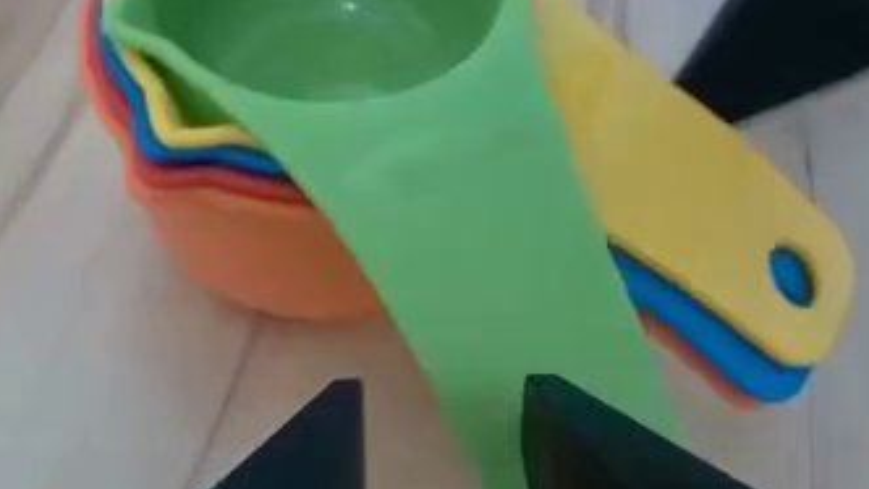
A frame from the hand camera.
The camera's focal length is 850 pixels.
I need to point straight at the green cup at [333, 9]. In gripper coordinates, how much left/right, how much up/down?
left: 0.6 inches, then up: 1.8 inches
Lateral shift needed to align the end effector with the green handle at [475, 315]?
right: 0.2 inches
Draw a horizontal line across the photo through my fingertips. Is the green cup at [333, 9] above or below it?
above
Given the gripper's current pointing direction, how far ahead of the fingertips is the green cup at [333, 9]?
roughly 2.7 inches
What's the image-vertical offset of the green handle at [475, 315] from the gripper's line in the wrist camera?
up: 0.4 inches
